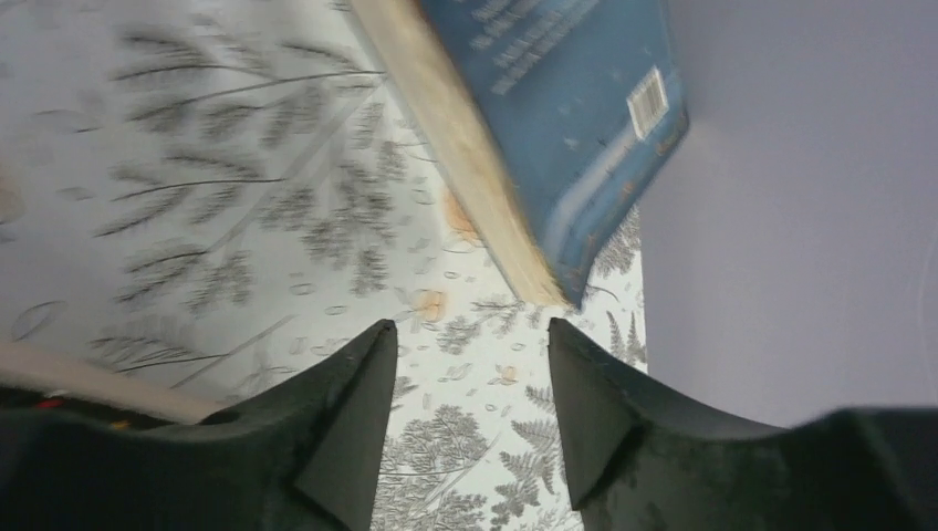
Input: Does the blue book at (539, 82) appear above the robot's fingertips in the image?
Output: Yes.
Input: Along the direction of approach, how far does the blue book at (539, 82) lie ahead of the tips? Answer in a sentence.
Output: Projected onto the approach axis, the distance from the fingertips to the blue book comes to 9.2cm.
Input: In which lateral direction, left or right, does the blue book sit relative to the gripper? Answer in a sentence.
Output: Relative to my fingers, the blue book is on my right.
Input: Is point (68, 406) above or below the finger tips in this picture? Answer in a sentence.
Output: In the picture, point (68, 406) is below the finger tips.
